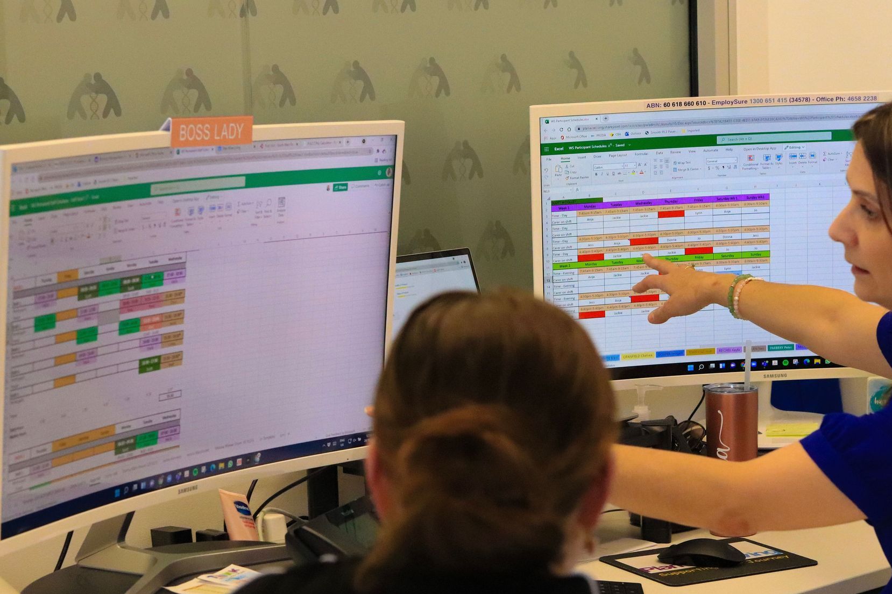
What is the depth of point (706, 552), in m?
4.099
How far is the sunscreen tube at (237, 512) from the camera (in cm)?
407.3
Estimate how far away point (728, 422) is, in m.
4.323
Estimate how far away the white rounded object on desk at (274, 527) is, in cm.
410.5
